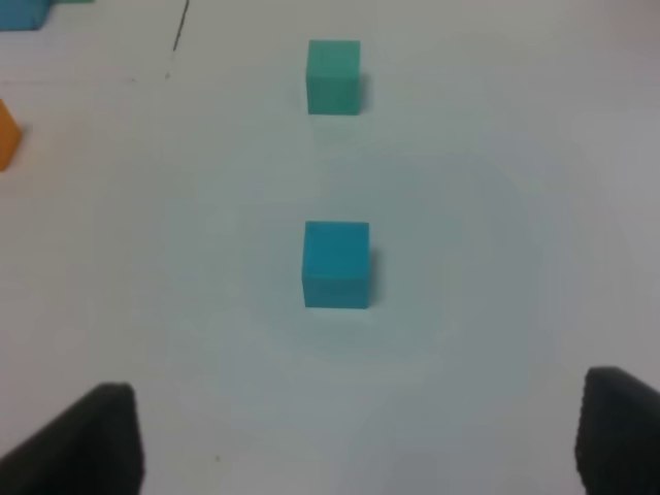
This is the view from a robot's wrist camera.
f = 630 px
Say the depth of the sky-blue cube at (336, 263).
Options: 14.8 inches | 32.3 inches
14.8 inches
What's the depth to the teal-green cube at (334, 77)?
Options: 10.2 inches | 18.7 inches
18.7 inches
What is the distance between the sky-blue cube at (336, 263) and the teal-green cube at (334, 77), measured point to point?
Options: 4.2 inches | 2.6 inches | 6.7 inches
6.7 inches
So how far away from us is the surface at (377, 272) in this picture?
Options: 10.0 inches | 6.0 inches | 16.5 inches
16.5 inches
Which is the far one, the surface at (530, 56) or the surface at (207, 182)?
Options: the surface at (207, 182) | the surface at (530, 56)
the surface at (530, 56)
